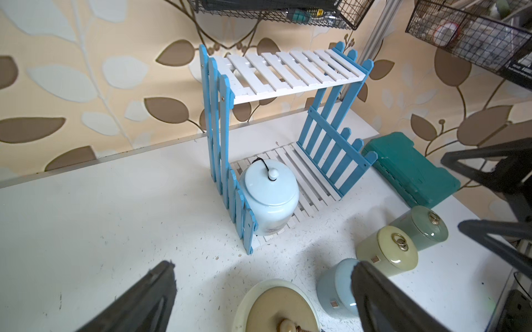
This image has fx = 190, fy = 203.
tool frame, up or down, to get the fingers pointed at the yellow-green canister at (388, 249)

Down

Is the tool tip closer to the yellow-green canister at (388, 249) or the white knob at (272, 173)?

The white knob

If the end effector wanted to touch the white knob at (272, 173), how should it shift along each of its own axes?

12 mm to the right / 72 mm down / 222 mm forward

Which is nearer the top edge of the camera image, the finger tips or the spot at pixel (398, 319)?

The finger tips

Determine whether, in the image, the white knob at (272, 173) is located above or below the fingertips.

Above

